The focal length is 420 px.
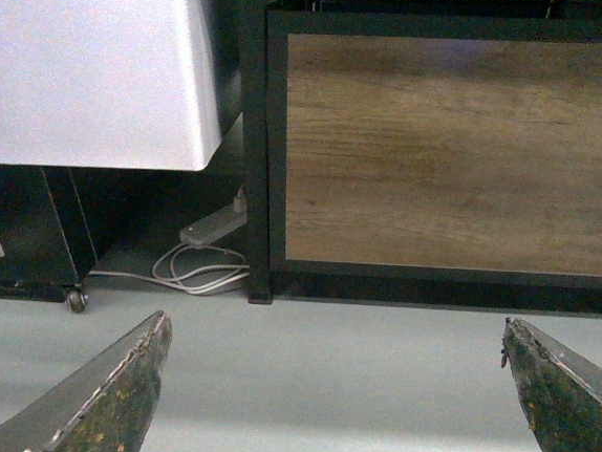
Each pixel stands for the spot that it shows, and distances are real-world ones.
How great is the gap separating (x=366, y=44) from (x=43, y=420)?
2.069 feet

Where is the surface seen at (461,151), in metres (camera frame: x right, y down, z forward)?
(0.257, -0.118, 0.670)

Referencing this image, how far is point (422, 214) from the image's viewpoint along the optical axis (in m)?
0.731

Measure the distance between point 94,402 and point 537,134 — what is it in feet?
2.392

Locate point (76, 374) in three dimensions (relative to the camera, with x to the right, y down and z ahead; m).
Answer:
(-0.040, 0.027, 0.073)

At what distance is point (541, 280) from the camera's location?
784 mm

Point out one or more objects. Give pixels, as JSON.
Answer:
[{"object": "power strip", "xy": [211, 229]}, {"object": "grey floor", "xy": [384, 352]}, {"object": "coiled white cable", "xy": [195, 273]}]

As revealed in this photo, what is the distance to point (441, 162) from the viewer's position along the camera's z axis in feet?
2.236

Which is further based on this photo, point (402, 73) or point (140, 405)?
point (402, 73)

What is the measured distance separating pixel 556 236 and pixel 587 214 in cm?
6.0

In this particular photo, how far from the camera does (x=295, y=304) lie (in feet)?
2.854

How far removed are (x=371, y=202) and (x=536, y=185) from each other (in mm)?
271

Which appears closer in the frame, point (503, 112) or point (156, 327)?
point (156, 327)

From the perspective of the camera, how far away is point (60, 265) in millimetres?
819

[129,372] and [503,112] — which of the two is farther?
[503,112]

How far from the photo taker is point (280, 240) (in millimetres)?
784

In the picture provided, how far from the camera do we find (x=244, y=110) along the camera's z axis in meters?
0.664

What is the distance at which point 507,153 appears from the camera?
66.9cm
